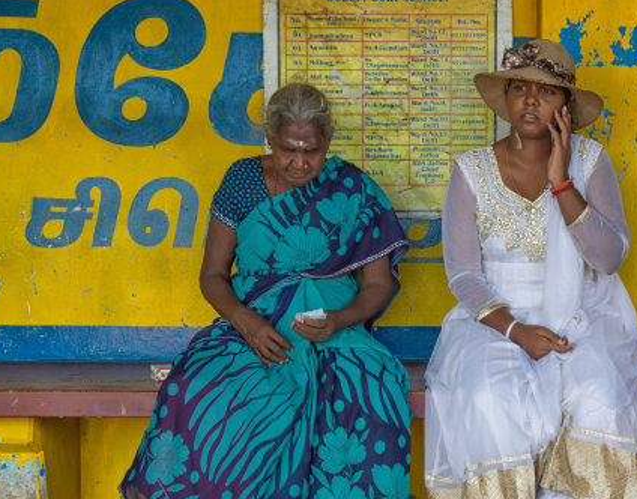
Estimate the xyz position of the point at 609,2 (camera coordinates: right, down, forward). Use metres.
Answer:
(1.12, -0.95, 3.72)

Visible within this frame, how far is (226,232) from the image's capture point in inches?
144

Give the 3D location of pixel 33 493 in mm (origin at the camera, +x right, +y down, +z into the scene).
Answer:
(-1053, 903, 3535)

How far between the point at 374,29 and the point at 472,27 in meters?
0.40

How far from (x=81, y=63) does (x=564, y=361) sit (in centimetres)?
229

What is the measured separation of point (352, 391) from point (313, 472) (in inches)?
12.0

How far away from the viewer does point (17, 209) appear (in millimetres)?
4015

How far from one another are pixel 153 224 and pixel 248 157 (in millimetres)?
489

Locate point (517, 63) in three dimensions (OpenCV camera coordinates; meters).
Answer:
(0.69, -0.64, 3.35)

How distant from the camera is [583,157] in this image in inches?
133

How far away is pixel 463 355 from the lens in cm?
324

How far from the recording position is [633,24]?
12.2 ft

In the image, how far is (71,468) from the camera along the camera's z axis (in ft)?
12.6

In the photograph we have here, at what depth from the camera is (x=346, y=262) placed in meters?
3.55

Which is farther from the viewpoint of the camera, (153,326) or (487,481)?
(153,326)

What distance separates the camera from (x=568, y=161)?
10.9 ft

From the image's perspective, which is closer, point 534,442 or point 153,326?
point 534,442

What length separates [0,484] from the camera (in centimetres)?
354

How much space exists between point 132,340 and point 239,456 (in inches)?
39.8

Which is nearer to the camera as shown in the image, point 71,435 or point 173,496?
point 173,496

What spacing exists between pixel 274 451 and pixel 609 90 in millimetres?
1892
